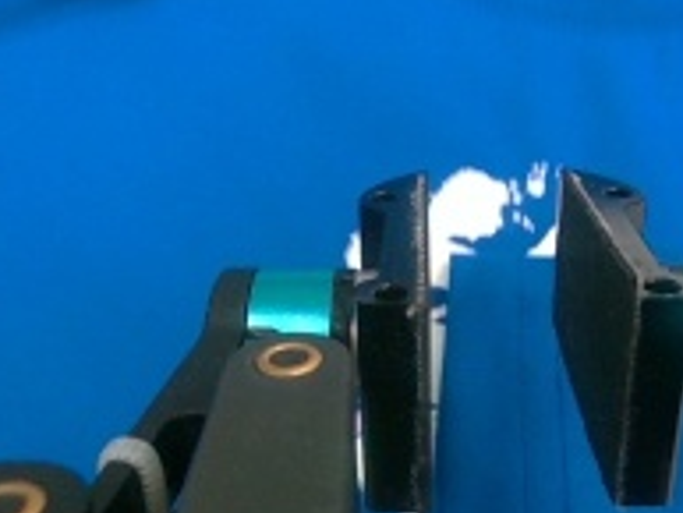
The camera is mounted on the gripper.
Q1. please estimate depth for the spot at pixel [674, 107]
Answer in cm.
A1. 14.5

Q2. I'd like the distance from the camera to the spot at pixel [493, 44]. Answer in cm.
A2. 15.7

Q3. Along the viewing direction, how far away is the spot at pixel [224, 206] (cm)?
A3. 15.1

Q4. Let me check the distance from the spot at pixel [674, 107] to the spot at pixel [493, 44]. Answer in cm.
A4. 3.9

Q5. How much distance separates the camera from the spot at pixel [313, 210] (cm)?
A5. 14.8

